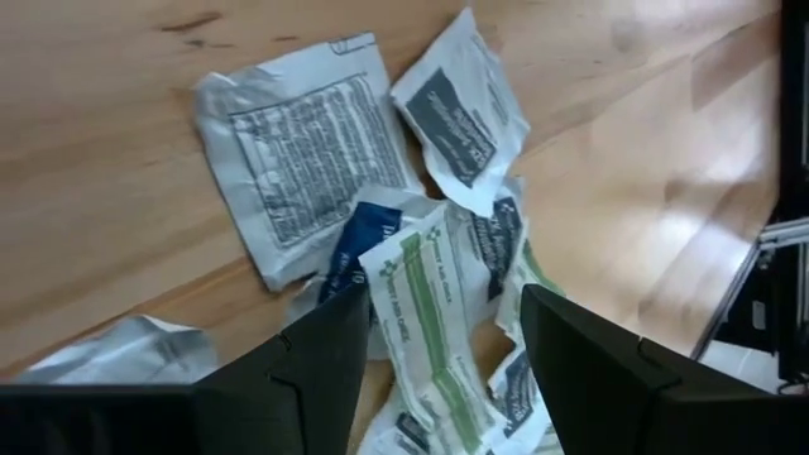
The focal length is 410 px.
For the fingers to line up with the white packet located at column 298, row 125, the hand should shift 3.6 cm to the left.
